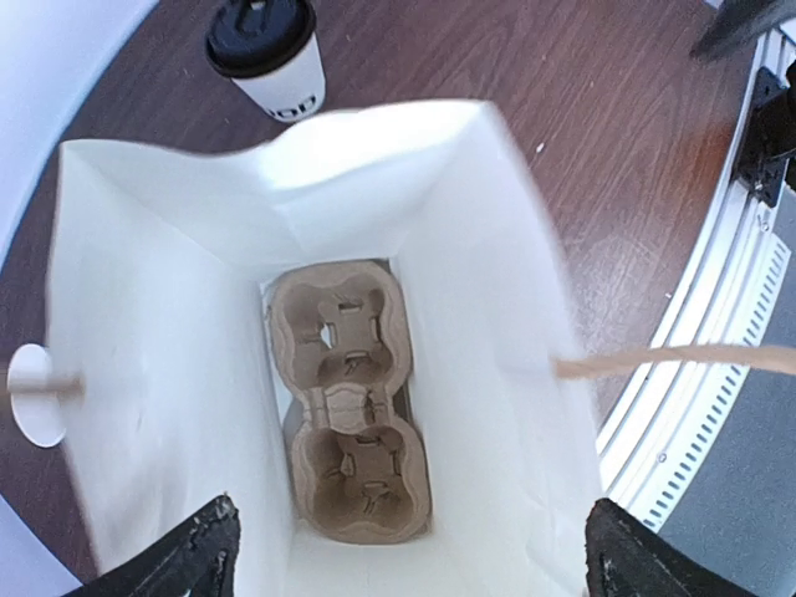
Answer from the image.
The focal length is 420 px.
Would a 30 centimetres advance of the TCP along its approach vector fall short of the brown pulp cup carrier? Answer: No
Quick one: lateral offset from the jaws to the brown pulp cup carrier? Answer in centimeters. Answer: Left 4.6 centimetres
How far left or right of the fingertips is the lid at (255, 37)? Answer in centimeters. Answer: Left 11.3 centimetres
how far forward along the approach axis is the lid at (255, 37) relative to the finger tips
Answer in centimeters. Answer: 23.6 centimetres
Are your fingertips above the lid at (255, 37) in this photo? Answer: No
